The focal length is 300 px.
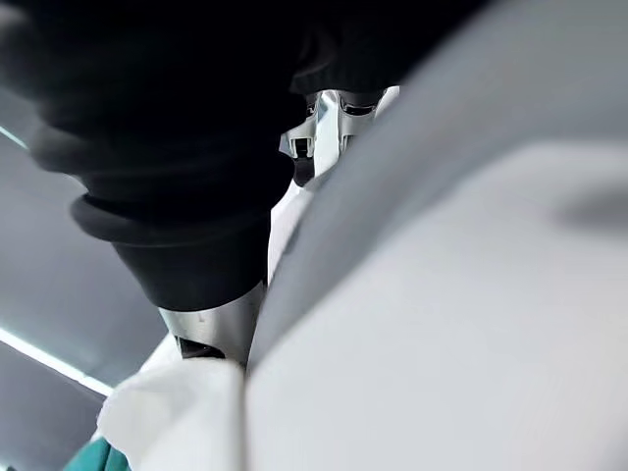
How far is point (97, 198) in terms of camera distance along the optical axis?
0.165 feet

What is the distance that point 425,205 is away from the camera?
57mm

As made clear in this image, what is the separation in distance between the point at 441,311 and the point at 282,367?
0.034 metres

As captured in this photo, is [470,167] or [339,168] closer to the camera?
[470,167]

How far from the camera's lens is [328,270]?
6.5 centimetres

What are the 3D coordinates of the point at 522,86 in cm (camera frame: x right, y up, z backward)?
(4.0, 2.9, -5.4)

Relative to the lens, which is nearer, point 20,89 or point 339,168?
point 20,89

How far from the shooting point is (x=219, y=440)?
6.4 cm

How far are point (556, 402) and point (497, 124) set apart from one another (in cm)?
4.7

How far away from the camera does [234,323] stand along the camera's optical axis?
0.245 feet

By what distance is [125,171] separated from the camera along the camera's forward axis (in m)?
0.044

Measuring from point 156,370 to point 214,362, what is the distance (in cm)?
1.9

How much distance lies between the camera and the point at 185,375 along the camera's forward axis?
75 millimetres

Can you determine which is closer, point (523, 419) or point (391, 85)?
point (523, 419)

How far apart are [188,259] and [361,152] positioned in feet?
0.151

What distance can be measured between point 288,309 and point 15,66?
0.190 ft

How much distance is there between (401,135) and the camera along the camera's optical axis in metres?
0.065

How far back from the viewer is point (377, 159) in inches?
2.65

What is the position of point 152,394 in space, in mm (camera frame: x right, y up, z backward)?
(-39, -38, -76)

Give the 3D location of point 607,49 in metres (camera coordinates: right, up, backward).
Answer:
(0.051, 0.033, -0.048)
